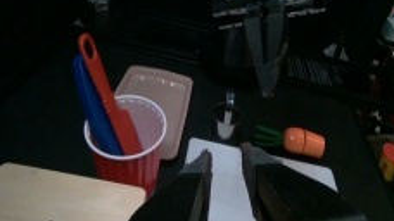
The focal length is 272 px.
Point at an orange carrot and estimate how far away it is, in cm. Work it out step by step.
Pixel: (303, 140)
Endpoints: (259, 132), (323, 146)
Apparent size = √((323 - 259)² + (146 - 132)²) = 66 px
Physical size ≈ 11.3 cm
Depth = focal length × physical size / apparent size = 272 × 11.3 / 66 = 46.6 cm
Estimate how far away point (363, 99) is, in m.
0.62
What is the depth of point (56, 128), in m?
0.42
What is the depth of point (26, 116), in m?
0.43
